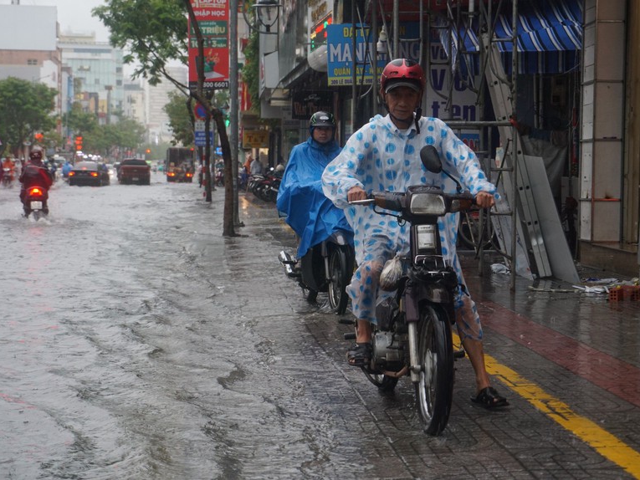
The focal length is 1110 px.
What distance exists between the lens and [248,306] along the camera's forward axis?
10506 mm

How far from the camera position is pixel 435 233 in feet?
17.5

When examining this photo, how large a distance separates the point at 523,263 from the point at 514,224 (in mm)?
1295

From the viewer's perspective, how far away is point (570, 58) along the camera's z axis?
1511 cm

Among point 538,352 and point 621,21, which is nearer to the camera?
point 538,352

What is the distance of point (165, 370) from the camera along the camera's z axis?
23.8 ft

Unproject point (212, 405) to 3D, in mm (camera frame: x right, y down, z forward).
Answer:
(-589, 914, 6096)

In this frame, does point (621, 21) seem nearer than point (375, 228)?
No

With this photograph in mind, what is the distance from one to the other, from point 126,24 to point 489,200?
39633mm

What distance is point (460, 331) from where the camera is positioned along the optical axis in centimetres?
583

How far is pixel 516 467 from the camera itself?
15.5ft

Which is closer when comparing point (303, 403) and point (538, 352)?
point (303, 403)

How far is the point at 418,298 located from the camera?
5396mm

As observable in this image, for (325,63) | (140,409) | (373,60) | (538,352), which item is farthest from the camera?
(325,63)

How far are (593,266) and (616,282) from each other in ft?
4.83

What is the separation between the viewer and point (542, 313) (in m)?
9.63

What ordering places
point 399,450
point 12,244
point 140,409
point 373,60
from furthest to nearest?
1. point 12,244
2. point 373,60
3. point 140,409
4. point 399,450

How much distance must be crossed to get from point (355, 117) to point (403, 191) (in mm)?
8165

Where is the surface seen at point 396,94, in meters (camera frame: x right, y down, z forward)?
(0.41, -0.78, 5.90)

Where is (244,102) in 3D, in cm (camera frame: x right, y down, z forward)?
(-344, -628, 5055)

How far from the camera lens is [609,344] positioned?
26.1 ft

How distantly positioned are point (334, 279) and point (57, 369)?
128 inches

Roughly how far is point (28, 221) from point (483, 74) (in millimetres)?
15072
